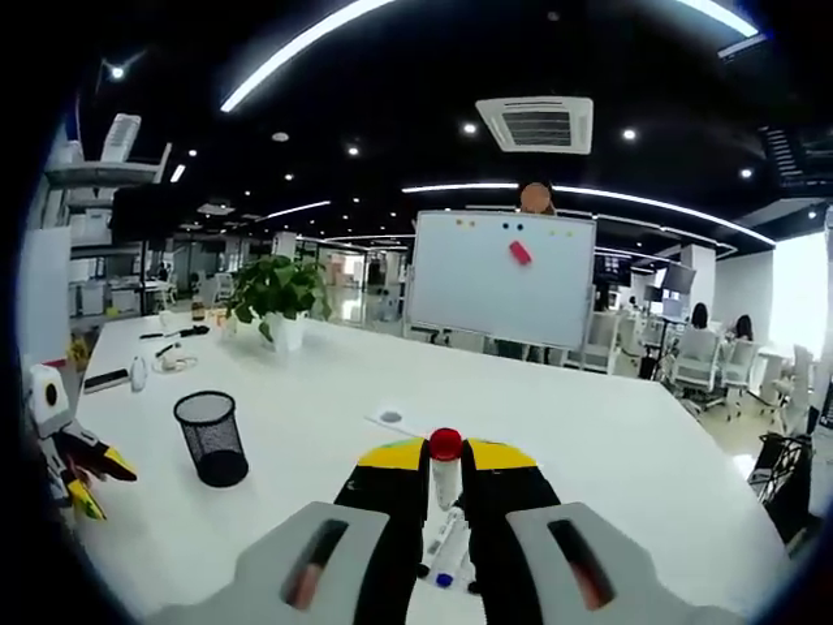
In a left-right mirrored copy of this photo, which side shows the pen holder at pixel 215,409, left or right?
right
If the photo were rotated 360 degrees, which side would the potted plant end up on, right or left?
left
